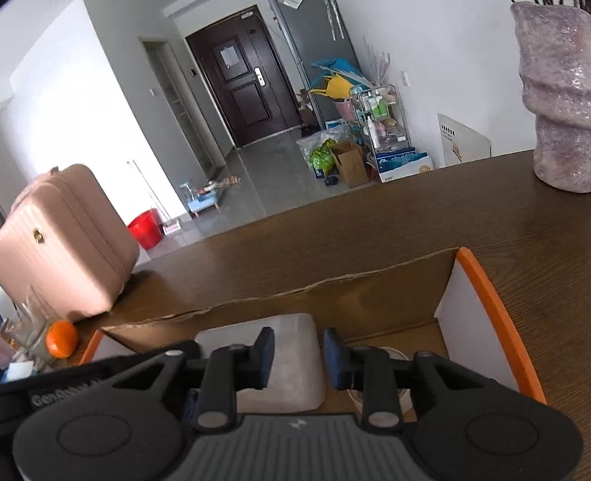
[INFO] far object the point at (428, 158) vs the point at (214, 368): point at (428, 158)
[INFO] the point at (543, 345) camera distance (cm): 14.1
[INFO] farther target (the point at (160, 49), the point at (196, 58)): point at (196, 58)
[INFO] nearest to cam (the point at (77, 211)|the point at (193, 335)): point at (193, 335)
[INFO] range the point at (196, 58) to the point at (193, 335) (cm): 470.5
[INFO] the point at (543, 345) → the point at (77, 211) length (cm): 54.9
